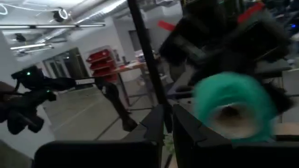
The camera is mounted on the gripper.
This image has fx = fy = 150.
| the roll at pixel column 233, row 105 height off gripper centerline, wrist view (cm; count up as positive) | 0.2 |
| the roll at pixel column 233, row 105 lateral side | right |
